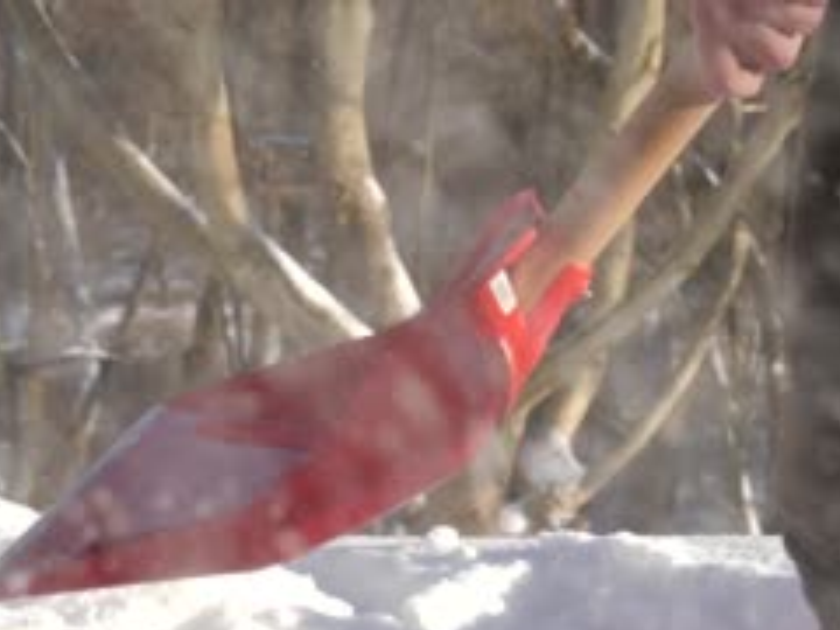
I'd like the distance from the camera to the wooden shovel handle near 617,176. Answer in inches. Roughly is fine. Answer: 75 inches
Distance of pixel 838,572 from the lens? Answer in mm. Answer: 1642 millimeters
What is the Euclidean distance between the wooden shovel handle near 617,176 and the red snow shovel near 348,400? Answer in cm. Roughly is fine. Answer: 27 centimeters
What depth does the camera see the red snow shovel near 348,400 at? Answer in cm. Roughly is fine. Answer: 200 centimeters
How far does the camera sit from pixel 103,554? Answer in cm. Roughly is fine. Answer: 191 centimeters
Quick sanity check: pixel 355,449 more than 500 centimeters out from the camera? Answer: No
